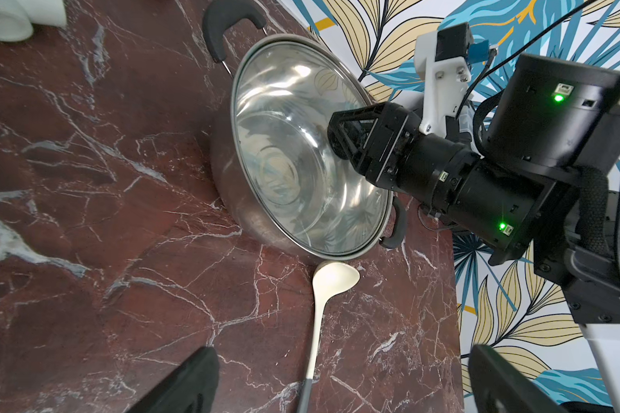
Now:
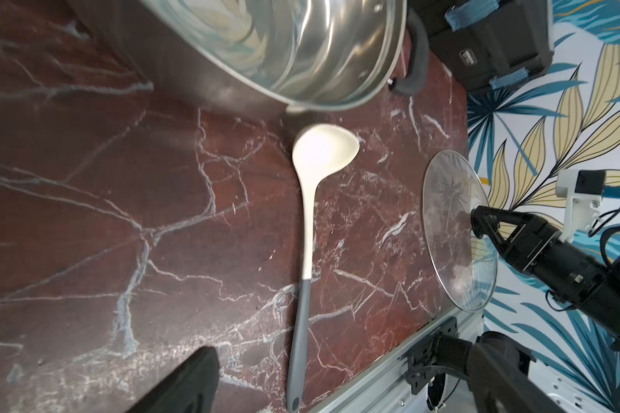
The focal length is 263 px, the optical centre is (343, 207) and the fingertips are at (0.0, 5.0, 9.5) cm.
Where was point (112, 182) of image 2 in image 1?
[207, 289]
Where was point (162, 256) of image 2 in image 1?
[220, 342]
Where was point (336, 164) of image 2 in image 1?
[342, 287]
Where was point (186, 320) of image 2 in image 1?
[222, 396]
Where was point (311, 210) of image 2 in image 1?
[320, 320]
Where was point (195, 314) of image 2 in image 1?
[228, 392]
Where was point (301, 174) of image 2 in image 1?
[316, 292]
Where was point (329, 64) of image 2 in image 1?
[340, 227]
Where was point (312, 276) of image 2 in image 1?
[313, 378]
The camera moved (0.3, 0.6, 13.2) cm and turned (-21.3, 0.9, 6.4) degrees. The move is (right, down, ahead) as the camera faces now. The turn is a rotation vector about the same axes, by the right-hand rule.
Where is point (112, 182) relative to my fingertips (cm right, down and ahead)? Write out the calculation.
Match in image 1: (207, 289)
Lens distortion: small
With the camera's turn undone = (207, 289) rotated by (21.3, -0.9, -6.4) degrees = (213, 203)
Shift in x = 213 - 112 = 101 px
Pixels from centre = 213 - 343 = -130 px
Depth = (focal length * move right - pixels from centre * move ahead) / shift = (263 * 0.3 - (-130) * 13.2) / 101 = (78.9 - (-1716)) / 101 = 1794.9 / 101 = 17.8 cm
Right of the camera = (x - centre x) * depth / focal length = (112 - 343) * 17.8 / 263 = -15.6 cm
Down from the camera = (y - centre y) * depth / focal length = (182 - 207) * 17.8 / 263 = -1.7 cm
From the fingertips = (right, down, depth) - fingertips = (-15.6, -1.7, 17.8) - (0.0, 5.0, 9.5) = (-15.6, -6.7, 8.3) cm
Between the fingers? no
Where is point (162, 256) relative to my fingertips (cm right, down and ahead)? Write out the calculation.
Match in image 1: (220, 342)
Lens distortion: small
With the camera's turn undone = (220, 342) rotated by (21.3, -0.9, -6.4) degrees = (238, 246)
Shift in x = 238 - 162 = 76 px
Pixels from centre = 238 - 343 = -105 px
Depth = (focal length * move right - pixels from centre * move ahead) / shift = (263 * 0.3 - (-105) * 13.2) / 76 = (78.9 - (-1386)) / 76 = 1464.9 / 76 = 19.3 cm
Right of the camera ~ -13.3 cm
Down from the camera ~ 3.4 cm
From the fingertips = (right, down, depth) - fingertips = (-13.3, 3.4, 19.3) - (0.0, 5.0, 9.5) = (-13.3, -1.6, 9.8) cm
Between the fingers? no
